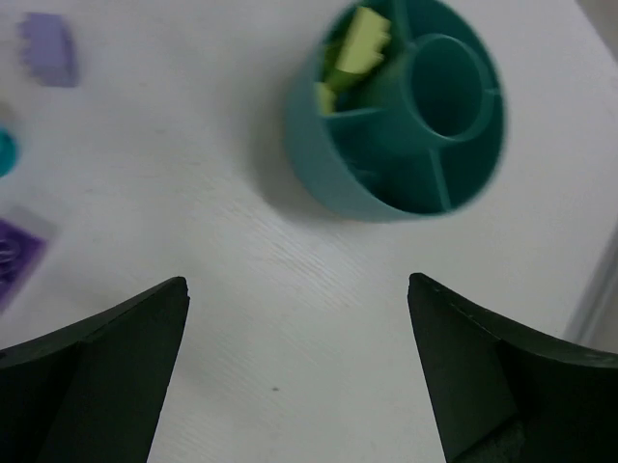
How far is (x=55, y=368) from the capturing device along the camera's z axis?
72 millimetres

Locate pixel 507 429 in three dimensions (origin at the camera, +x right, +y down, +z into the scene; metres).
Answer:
(0.039, 0.039, 0.075)

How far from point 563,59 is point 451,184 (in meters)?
0.29

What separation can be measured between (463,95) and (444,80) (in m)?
0.02

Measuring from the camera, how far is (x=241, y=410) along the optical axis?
286 millimetres

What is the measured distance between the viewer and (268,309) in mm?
298

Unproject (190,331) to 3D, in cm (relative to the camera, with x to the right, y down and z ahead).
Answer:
(-8.7, 7.0, 27.5)

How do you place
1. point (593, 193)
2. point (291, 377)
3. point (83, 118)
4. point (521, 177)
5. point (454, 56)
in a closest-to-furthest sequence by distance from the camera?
point (454, 56), point (83, 118), point (291, 377), point (521, 177), point (593, 193)

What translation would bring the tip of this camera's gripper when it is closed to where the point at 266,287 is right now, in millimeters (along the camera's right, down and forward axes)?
(-30, 23, 148)

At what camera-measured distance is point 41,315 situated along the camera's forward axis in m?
0.24

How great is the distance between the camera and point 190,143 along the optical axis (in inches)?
11.06

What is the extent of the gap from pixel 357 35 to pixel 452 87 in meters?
0.07

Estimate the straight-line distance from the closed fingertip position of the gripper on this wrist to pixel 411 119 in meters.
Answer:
0.12

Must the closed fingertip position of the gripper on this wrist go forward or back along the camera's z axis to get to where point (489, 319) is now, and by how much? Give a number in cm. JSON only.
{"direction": "back", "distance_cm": 5.3}

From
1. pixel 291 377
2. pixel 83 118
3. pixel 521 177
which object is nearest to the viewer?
pixel 83 118

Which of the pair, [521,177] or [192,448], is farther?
[521,177]

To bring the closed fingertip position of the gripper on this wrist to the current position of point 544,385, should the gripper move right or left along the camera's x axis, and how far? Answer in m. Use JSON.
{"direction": "right", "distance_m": 0.044}

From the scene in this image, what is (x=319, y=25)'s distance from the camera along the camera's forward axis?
0.32 metres

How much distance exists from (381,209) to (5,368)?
0.667 feet

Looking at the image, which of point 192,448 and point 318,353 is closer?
point 192,448

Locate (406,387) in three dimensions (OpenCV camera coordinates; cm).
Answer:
(8.5, 13.8, 34.2)

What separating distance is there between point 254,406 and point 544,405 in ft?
0.86

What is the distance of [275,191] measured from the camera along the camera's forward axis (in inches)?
11.96

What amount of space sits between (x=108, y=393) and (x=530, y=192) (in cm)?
43.9

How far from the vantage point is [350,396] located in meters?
0.32

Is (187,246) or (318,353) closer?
(187,246)

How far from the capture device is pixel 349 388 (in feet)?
1.05
